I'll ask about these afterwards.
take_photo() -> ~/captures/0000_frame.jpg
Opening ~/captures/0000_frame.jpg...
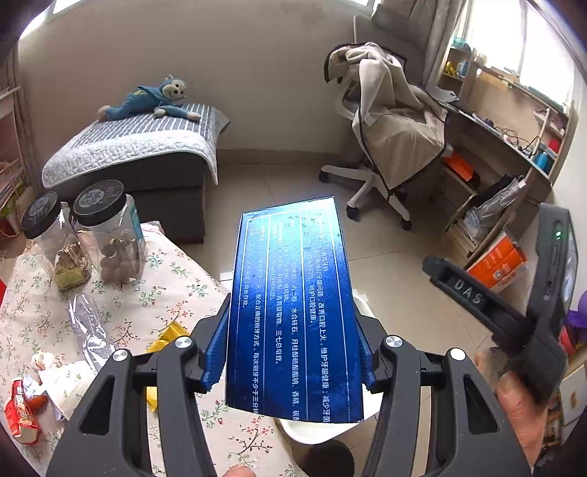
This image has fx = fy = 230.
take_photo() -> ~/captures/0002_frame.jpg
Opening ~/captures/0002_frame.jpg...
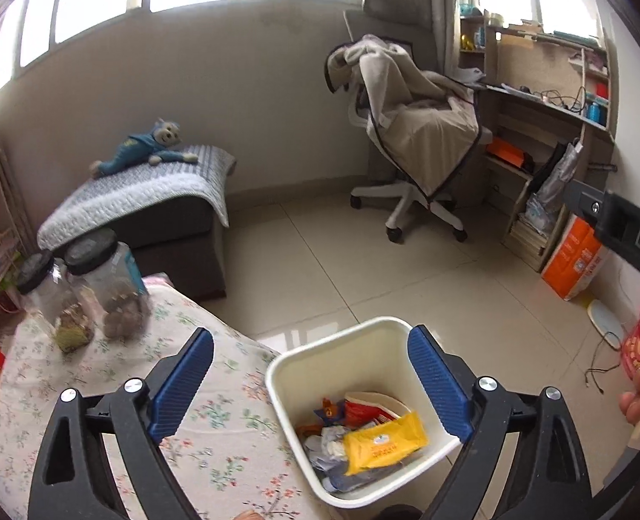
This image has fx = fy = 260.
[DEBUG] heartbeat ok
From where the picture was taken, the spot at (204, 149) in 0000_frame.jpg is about 519mm away.
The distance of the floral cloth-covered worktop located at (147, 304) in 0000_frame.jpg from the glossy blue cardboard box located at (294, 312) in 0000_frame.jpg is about 325mm.
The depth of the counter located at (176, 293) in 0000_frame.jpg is 343mm.
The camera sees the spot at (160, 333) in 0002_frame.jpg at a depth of 347mm.
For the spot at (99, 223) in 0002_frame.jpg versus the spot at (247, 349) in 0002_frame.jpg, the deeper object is the spot at (99, 223) in 0002_frame.jpg.
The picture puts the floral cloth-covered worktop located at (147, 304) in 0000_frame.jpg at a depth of 311mm.
